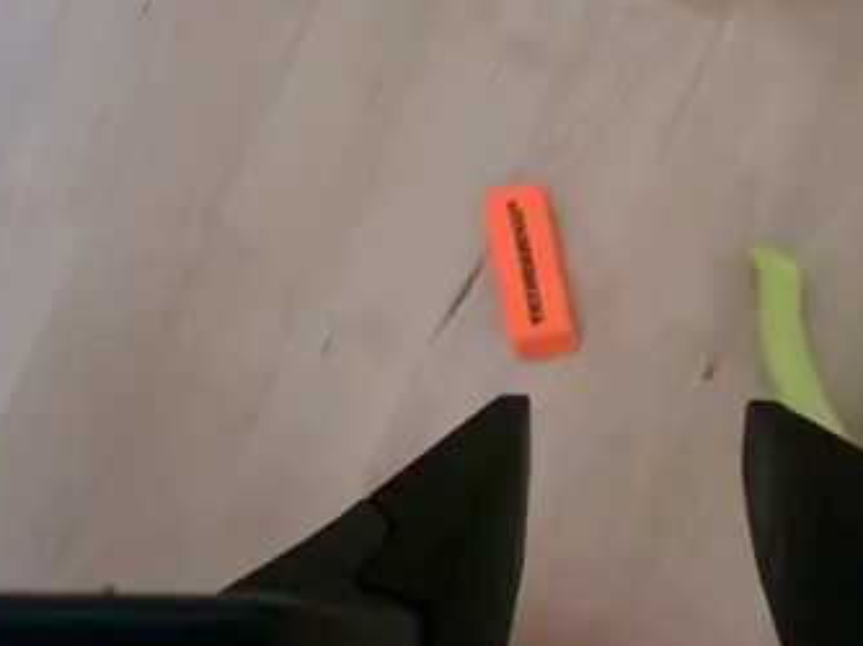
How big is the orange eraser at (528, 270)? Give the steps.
True span ≈ 5.9 cm
Opposite edges: (511, 186), (547, 355)
Span in the image = √((547 - 511)² + (355 - 186)²) = 173 px
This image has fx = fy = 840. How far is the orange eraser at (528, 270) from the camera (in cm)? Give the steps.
Distance = focal length × true span / span in the image = 840 × 5.9 / 173 = 28.6 cm
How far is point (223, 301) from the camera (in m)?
0.306
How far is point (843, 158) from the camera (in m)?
0.281
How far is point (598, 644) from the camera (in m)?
0.277
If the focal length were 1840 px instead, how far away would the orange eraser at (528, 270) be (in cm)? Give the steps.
Distance = focal length × true span / span in the image = 1840 × 5.9 / 173 = 62.8 cm
